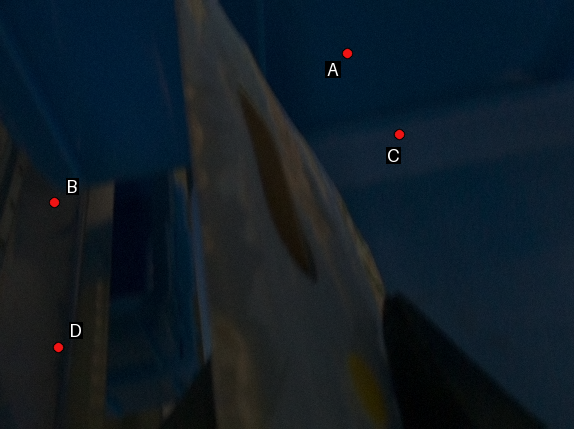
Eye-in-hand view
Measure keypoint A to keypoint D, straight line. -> ~21.2 cm
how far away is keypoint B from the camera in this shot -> ~24.3 cm
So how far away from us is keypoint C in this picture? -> ~26.1 cm
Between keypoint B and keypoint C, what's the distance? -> ~19.3 cm
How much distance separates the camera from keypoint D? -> ~23.6 cm
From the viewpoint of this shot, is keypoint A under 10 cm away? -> no
